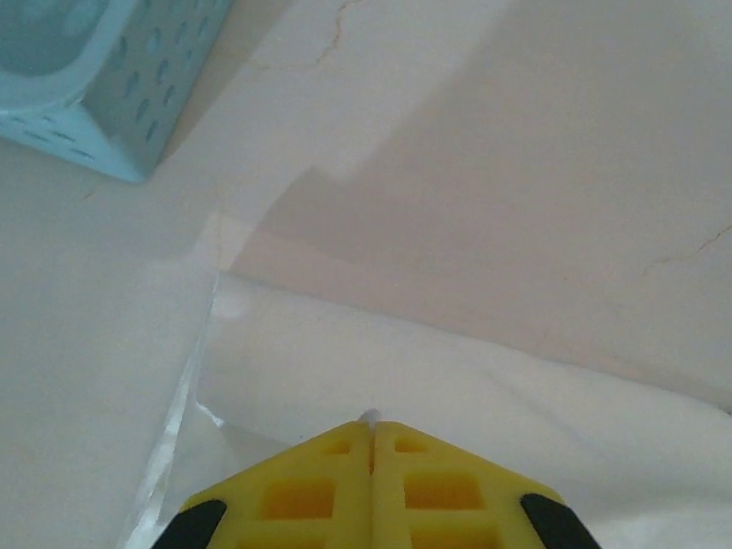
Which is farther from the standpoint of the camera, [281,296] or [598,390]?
[598,390]

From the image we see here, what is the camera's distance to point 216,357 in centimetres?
17.7

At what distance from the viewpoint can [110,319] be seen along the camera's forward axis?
0.171 meters

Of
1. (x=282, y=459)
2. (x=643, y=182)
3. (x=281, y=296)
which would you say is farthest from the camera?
(x=643, y=182)

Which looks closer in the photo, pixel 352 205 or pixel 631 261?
pixel 352 205

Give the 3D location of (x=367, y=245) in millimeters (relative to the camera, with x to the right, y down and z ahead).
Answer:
(1, -12, 196)

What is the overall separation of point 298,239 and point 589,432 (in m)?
0.149

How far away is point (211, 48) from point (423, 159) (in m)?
0.100

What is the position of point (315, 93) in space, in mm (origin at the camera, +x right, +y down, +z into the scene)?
(-22, -78, 202)

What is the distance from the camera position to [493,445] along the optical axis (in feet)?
0.635

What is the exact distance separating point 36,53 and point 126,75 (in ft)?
0.256

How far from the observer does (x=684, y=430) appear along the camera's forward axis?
8.39 inches

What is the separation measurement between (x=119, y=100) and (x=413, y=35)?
0.140 m

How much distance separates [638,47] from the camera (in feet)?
0.802

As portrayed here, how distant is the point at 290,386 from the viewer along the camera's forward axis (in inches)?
7.12

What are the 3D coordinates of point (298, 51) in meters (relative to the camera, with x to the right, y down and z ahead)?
(-0.029, -0.097, 0.204)

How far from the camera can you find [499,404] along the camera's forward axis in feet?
0.647

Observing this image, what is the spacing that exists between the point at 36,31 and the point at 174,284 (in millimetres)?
108

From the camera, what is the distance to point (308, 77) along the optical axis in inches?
7.99

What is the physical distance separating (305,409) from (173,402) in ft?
0.158

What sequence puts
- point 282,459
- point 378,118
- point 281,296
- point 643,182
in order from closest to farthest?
point 282,459 < point 281,296 < point 378,118 < point 643,182

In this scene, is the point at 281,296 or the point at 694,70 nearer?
the point at 281,296

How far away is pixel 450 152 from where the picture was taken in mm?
211
